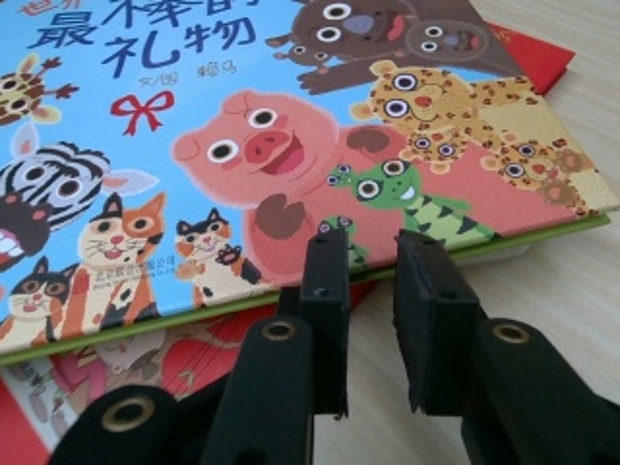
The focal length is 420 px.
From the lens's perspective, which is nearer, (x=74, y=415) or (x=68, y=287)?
(x=68, y=287)

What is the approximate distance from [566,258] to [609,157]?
0.05m

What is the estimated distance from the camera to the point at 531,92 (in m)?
0.14

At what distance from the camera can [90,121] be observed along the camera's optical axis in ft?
0.49

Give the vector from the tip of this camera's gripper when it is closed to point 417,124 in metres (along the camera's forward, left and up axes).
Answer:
(0.018, -0.020, 0.040)

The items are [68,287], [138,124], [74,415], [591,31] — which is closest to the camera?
[68,287]

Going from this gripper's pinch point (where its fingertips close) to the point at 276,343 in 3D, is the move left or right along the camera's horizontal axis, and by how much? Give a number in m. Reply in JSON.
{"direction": "left", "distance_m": 0.019}

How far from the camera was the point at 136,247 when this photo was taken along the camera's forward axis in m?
0.10

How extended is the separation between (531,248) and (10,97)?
19.9 centimetres

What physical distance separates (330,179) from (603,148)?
0.12m

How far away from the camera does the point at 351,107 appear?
139mm

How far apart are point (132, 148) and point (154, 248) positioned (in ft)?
0.15

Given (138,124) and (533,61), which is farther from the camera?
(533,61)

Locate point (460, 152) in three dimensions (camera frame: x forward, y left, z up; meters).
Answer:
(0.119, -0.043, 0.023)

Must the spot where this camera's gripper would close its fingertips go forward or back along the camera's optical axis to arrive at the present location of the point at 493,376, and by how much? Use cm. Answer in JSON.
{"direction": "back", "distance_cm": 5.5}

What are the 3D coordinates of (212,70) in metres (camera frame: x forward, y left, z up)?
(0.162, 0.037, 0.062)

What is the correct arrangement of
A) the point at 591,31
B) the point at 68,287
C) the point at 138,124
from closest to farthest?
the point at 68,287 < the point at 138,124 < the point at 591,31

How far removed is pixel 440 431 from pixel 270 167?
88mm

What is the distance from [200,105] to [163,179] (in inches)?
1.50

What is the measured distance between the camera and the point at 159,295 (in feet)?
0.32

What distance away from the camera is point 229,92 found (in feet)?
0.50

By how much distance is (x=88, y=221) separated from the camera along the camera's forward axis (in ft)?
0.38

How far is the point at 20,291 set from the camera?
0.10 metres

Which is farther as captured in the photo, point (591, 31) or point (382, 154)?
point (591, 31)

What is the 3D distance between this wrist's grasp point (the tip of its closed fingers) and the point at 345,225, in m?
0.01

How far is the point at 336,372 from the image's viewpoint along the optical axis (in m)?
0.07

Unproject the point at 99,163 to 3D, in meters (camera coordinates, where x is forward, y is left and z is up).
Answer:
(0.132, 0.064, 0.021)
